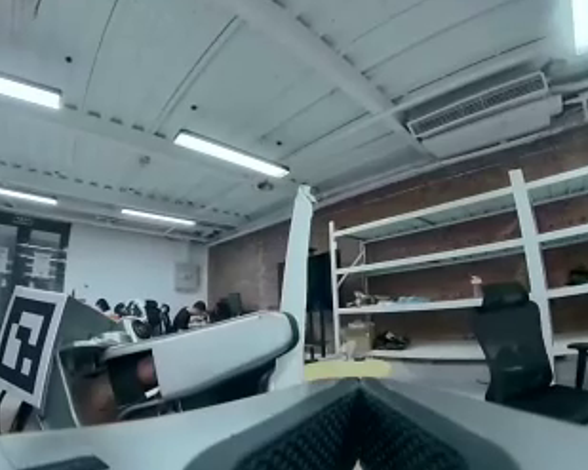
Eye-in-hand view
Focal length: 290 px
Query: What's the depth to the spot at pixel 568,202?
Result: 5.3ft.
Query: Report the depth value at the spot at pixel 550,160.
Result: 5.7ft.
Query: What is the depth value of the spot at pixel 301,128?
Result: Around 8.6ft.
Query: how much behind the spot at pixel 153,153 is the spot at pixel 231,179
Result: Roughly 2.8ft.
Query: Quick check: how far is the spot at pixel 568,202 from the spot at pixel 550,160?
Result: I'd say 1.4ft.
Query: Check: the spot at pixel 535,349 nearer than 2ft to camera? Yes or no?
Result: no
